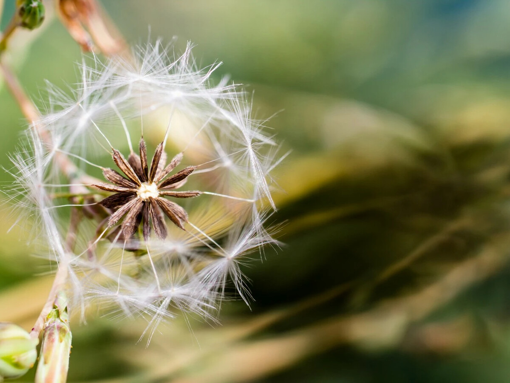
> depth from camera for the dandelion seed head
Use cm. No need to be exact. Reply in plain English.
The distance between the lens and the dandelion seed head is 4 cm.
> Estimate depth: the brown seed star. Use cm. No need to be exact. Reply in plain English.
By my estimate, the brown seed star is 4 cm from the camera.
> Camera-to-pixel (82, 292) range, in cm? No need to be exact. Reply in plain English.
Measured from the camera, pixel (82, 292) is 4 cm away.
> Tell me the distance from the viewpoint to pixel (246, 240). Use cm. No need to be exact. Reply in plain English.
Looking through the camera, pixel (246, 240) is about 4 cm away.
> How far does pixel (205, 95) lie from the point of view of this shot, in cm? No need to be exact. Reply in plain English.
The distance from the camera to pixel (205, 95) is 4 cm.
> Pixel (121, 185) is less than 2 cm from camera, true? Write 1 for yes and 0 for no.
0
